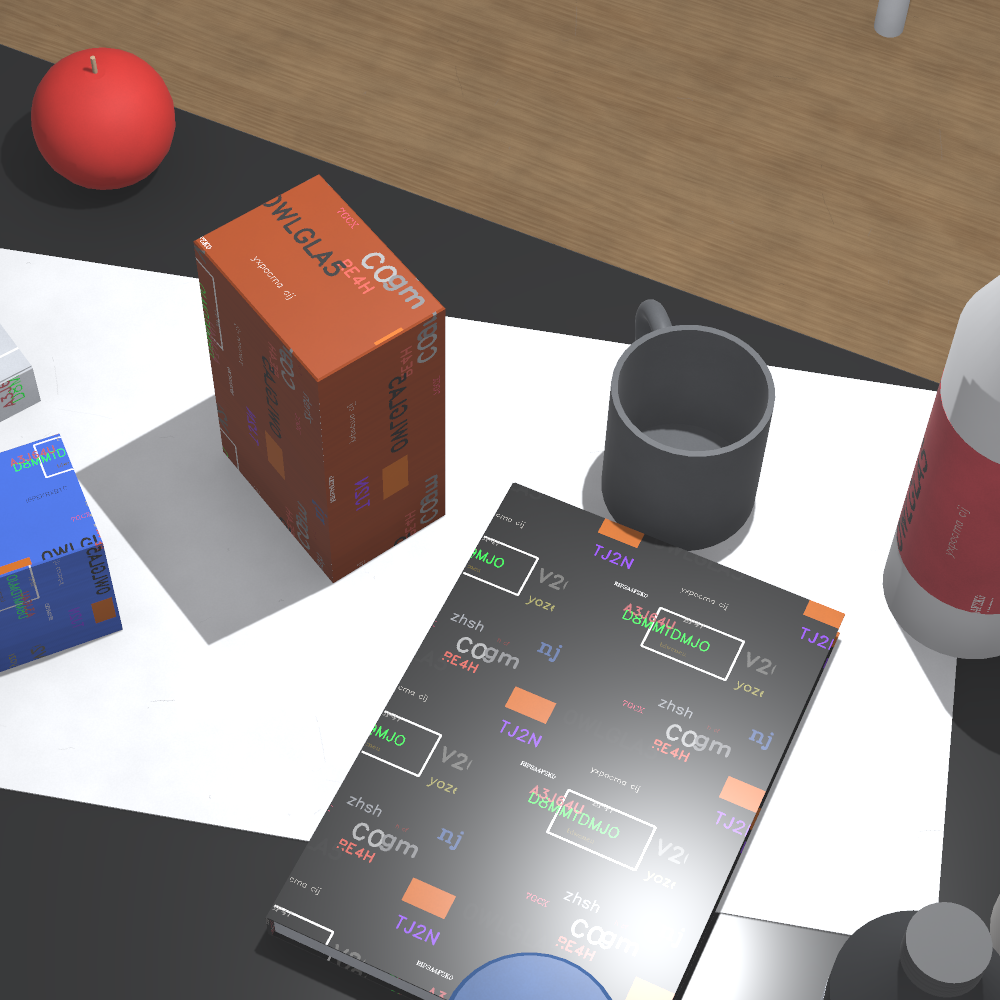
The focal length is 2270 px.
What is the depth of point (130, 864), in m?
0.977
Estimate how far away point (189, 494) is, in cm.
108.3
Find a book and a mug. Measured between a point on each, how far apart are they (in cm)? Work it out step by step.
Book: at (561, 763), depth ≈ 98.7 cm
Mug: at (688, 412), depth ≈ 109.9 cm
Difference in the image plane ≈ 17.0 cm
Depth difference = 109.9 − 98.7 = 11.2 cm
Distance = √(difference in the image plane² + depth difference²) = √(17.0² + 11.2²) = 20.4 cm
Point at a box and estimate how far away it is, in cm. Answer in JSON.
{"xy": [326, 374], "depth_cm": 92.8}
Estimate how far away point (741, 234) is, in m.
1.993
